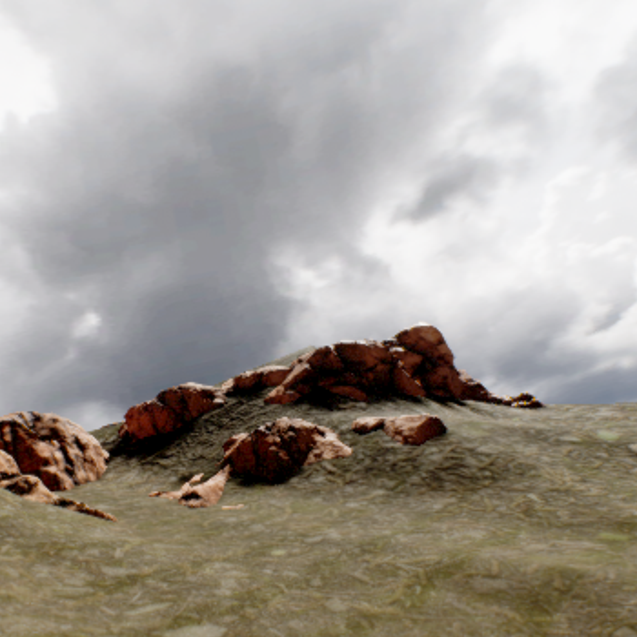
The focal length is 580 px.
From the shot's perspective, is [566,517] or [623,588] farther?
[566,517]

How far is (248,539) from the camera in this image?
21549 millimetres

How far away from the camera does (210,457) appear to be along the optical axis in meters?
36.0

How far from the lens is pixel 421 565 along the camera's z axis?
712 inches

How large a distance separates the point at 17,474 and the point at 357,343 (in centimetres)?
2548

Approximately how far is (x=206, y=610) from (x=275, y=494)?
13.6 m

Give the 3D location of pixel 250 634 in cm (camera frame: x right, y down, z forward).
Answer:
(-170, 790, 1355)

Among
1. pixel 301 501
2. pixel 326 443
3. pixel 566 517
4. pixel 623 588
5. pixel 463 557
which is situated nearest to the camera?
pixel 623 588

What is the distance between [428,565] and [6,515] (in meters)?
15.0

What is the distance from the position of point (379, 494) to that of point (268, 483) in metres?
6.28

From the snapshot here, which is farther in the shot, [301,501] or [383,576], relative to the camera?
[301,501]

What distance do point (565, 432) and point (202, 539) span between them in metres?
21.8

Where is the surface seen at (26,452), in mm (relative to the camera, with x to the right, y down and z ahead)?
(-17852, 8275, 32683)

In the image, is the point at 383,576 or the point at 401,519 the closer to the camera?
the point at 383,576

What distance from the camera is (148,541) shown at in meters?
20.5

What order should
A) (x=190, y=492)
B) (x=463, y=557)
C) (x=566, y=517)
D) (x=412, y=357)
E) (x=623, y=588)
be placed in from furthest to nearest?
(x=412, y=357) → (x=190, y=492) → (x=566, y=517) → (x=463, y=557) → (x=623, y=588)

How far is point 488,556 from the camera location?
1829 cm

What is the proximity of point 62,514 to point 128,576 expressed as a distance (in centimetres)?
693

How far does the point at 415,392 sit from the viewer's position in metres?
43.9

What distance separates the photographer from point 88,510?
24.1 m

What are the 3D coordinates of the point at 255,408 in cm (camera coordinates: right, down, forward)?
(-463, 667, 4070)

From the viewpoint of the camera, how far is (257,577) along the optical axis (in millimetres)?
17454

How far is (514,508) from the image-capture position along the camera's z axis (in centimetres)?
2375
